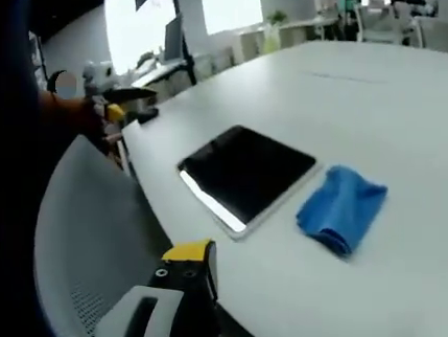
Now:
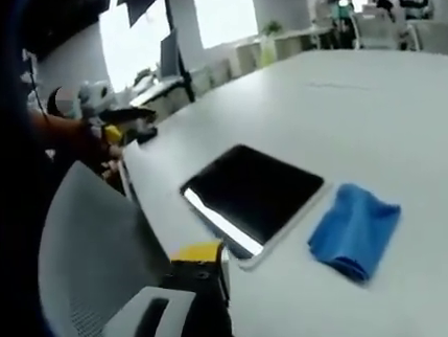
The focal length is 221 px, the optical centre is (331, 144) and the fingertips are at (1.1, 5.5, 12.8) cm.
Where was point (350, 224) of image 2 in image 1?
[337, 201]
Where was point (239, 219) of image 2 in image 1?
[232, 194]
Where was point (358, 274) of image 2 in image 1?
[341, 247]
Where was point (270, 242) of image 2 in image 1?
[261, 215]
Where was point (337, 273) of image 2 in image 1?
[322, 246]
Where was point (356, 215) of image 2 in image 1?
[344, 193]
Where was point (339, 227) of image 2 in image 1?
[327, 204]
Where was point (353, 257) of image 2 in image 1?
[338, 231]
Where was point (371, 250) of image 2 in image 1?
[356, 226]
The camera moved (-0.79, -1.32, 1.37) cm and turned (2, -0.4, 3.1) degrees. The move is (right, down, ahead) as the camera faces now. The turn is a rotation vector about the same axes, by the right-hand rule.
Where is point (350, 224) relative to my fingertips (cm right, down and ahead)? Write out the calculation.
Match in image 1: (337, 201)
Lens distortion: too large to triangulate
Depth ≈ 20.9 cm
Right of the camera ≈ 1.9 cm
Down from the camera ≈ 7.9 cm
Offset = (right, down, depth) − fingertips = (1.9, 7.9, 20.9) − (1.1, 5.5, 12.8) = (0.8, 2.4, 8.1) cm
Is that point where the fingertips would close? no
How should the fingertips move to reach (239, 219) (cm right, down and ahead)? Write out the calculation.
Match in image 1: (232, 194)
Lens distortion: too large to triangulate
Depth ≈ 25.3 cm
Right of the camera ≈ -11.7 cm
Down from the camera ≈ 9.5 cm
Offset = (right, down, depth) − fingertips = (-11.7, 9.5, 25.3) − (1.1, 5.5, 12.8) = (-12.8, 4.0, 12.5) cm
Is that point where the fingertips would close? no
